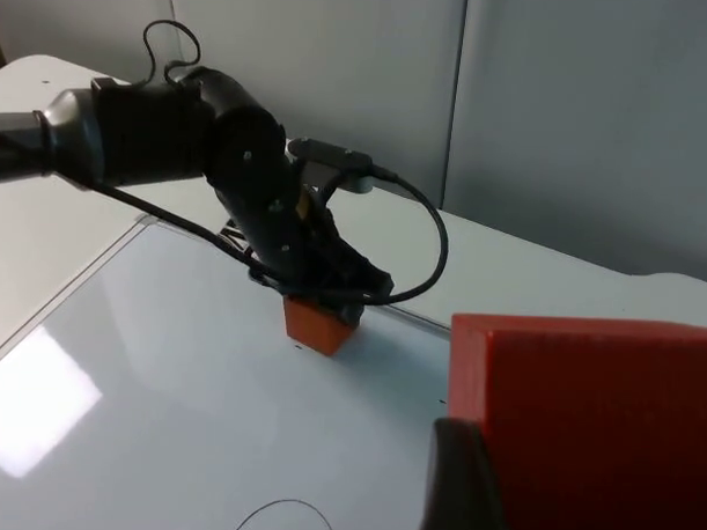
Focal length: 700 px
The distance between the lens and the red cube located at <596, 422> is 0.11 m.
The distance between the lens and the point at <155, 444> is 0.57 m.
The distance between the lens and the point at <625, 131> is 0.69 m.
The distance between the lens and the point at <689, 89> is 0.63 m.
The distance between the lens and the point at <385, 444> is 0.57 m.
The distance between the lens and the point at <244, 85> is 0.92 m.
